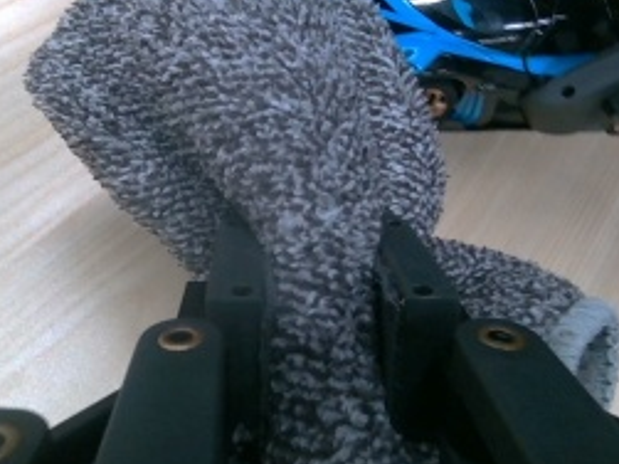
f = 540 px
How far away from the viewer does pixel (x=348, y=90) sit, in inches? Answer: 3.9
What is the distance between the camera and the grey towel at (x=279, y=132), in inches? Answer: 3.5
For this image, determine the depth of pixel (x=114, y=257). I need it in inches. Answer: 6.3
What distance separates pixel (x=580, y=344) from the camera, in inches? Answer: 3.5
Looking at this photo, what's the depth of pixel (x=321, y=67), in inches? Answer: 3.8
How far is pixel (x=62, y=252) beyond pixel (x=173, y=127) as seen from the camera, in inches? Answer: 2.6
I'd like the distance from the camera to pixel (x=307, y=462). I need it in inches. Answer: 2.8
